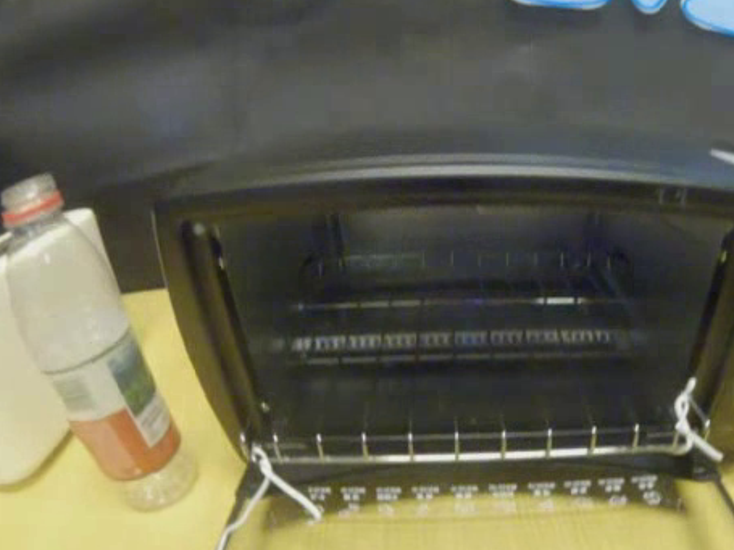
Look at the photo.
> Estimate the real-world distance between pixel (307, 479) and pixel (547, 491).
approx 138 millimetres
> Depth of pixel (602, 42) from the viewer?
About 475 millimetres.
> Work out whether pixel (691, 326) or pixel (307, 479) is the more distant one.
Pixel (307, 479) is more distant.
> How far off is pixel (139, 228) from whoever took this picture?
602 millimetres.
